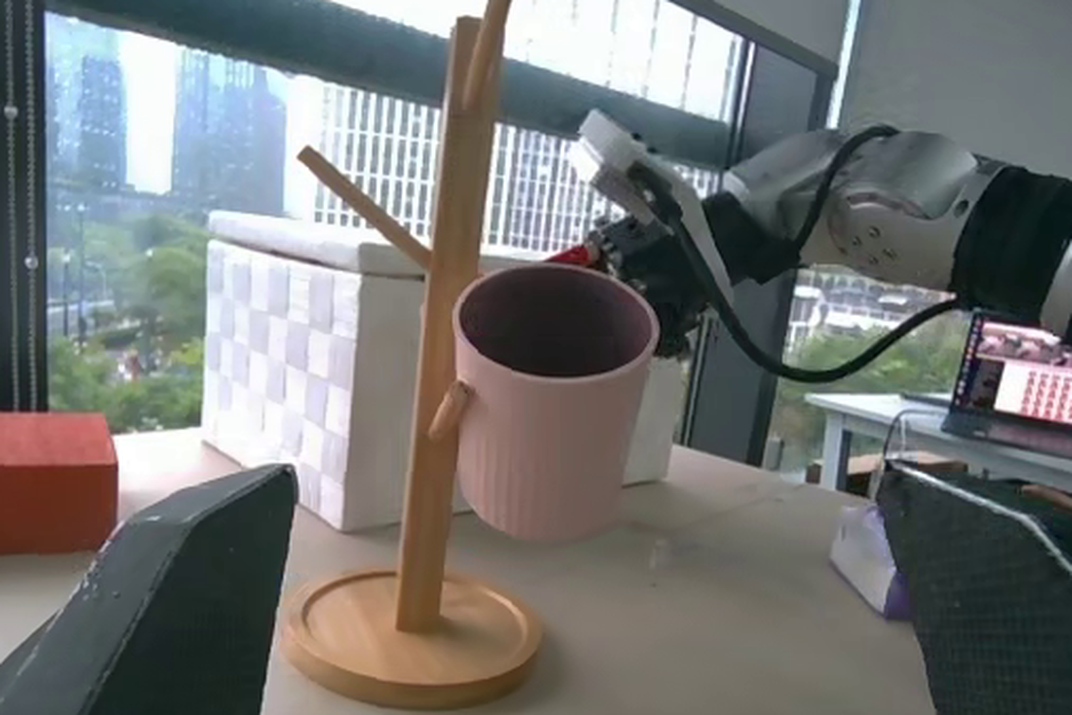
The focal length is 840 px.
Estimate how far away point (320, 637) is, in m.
0.398
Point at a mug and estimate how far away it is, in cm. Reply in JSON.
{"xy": [561, 390], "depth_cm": 32.1}
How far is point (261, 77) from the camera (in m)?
0.914
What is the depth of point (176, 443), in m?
0.679
